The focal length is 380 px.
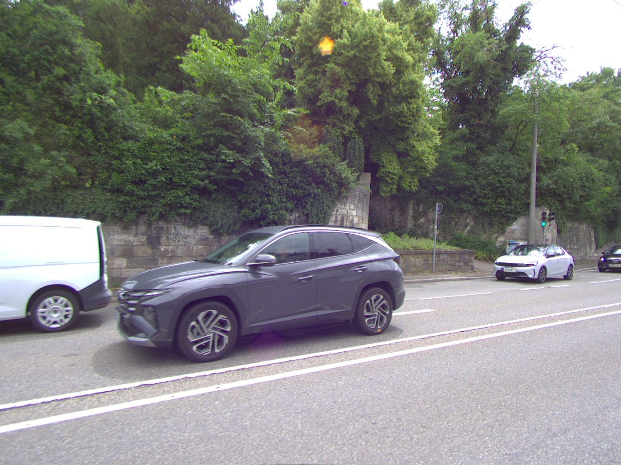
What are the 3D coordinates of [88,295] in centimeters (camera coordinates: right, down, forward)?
(-363, 99, 616)

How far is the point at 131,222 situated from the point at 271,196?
417cm

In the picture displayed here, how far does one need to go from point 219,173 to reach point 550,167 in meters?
22.5

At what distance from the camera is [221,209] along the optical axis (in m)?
11.7

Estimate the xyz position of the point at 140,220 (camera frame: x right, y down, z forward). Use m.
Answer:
(-4.83, -0.33, 10.75)

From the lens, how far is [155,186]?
412 inches

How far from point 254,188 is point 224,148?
4.91ft

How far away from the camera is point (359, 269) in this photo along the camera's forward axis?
5.99 meters

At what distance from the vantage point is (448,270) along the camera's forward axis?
17551 millimetres

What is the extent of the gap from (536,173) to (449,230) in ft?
21.4

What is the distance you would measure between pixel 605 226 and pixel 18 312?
39.4m

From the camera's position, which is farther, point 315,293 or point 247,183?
point 247,183

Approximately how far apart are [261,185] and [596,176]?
24.9 meters

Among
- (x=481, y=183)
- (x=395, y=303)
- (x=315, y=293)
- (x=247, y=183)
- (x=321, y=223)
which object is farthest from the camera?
(x=481, y=183)

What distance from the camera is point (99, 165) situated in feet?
32.7

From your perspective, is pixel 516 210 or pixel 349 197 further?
pixel 516 210

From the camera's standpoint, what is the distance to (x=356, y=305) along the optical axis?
19.2ft

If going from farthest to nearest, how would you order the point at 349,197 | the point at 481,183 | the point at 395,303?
the point at 481,183 > the point at 349,197 > the point at 395,303

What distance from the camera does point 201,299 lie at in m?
4.80

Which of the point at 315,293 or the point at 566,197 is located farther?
the point at 566,197

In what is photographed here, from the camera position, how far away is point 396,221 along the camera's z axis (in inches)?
1044

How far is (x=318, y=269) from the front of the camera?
210 inches

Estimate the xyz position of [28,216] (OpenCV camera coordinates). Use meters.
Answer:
(-6.96, -0.39, 9.27)
